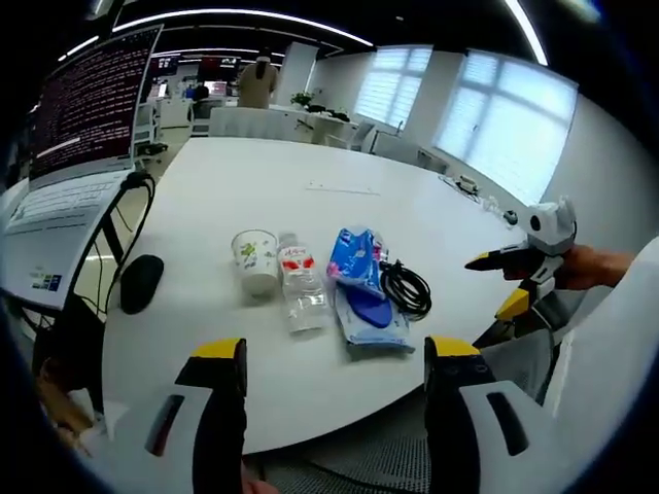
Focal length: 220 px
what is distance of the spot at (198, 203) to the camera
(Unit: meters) Around 0.423 meters
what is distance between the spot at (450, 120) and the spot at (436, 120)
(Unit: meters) Around 0.243 meters
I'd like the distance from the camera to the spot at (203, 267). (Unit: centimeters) Around 30.0 centimeters
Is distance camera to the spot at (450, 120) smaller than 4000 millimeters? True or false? True
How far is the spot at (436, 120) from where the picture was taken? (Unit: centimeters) Around 251.5 centimeters
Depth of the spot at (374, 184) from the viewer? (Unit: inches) Around 32.8 inches
